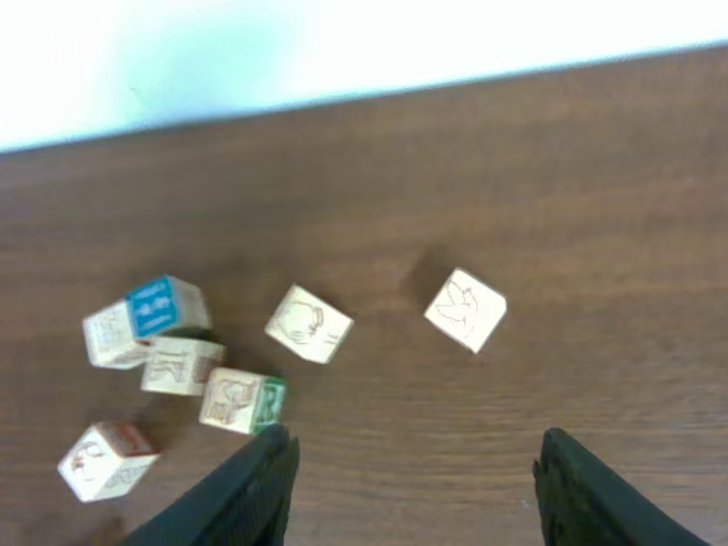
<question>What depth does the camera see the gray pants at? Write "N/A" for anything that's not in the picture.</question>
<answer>N/A</answer>
